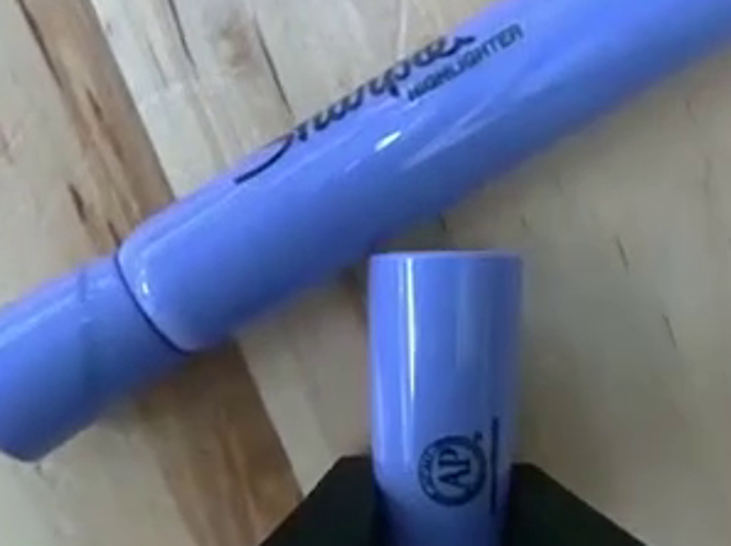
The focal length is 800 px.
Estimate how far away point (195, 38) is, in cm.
9.0
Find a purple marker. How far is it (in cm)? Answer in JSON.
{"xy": [643, 3], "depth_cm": 7.7}
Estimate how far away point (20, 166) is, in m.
0.092
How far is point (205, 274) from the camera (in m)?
0.081
